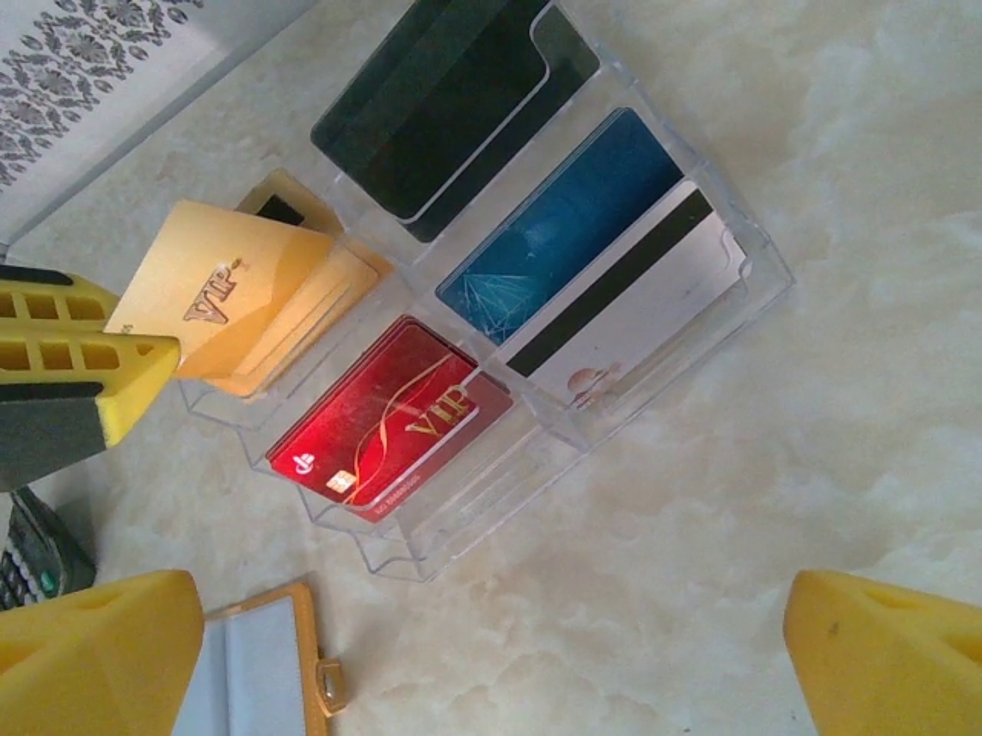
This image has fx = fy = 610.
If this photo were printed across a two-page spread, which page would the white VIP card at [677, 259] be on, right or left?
right
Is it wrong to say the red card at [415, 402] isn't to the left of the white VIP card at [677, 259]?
yes
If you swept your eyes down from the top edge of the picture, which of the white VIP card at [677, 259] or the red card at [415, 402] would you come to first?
the white VIP card
